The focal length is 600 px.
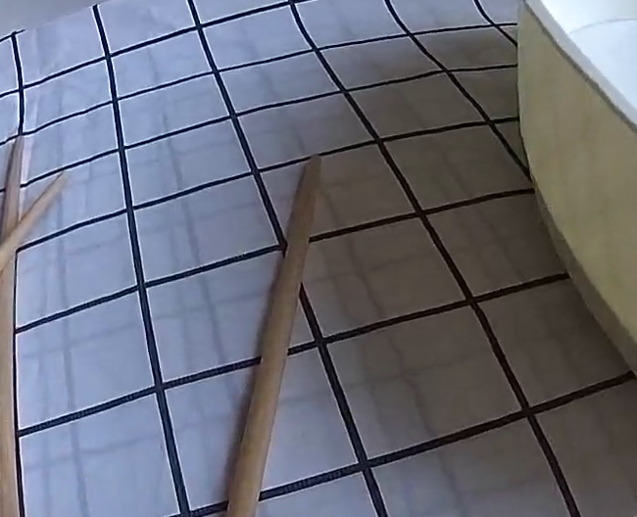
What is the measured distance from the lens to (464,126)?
230 millimetres

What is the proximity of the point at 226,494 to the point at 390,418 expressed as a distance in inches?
1.85

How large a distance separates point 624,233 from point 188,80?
0.203 m

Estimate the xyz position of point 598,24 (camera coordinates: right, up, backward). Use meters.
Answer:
(0.126, 0.115, -0.243)

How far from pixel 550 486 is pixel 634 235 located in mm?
66

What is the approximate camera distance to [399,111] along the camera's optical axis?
0.783 feet

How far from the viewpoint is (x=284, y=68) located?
266 mm

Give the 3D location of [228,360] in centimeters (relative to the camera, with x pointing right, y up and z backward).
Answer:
(-2.5, -2.9, -16.7)

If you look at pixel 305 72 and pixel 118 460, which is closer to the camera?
pixel 118 460

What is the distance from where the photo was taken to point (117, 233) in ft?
0.668

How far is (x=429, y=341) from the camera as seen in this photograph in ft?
0.549

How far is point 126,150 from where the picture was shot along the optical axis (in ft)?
0.770

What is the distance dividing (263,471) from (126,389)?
0.159 ft

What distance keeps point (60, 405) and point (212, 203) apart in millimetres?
87

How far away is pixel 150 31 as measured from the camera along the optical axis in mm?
283

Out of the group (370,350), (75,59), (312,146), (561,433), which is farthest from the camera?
(75,59)

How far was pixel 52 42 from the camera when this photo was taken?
280 millimetres

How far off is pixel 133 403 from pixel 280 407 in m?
0.042

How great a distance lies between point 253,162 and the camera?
0.730 ft

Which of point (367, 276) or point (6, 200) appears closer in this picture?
point (367, 276)

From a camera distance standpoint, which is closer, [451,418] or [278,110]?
[451,418]

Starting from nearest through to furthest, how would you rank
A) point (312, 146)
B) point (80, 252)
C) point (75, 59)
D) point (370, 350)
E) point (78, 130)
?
point (370, 350) → point (80, 252) → point (312, 146) → point (78, 130) → point (75, 59)

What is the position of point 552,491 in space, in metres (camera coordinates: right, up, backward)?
(0.060, -0.056, -0.136)
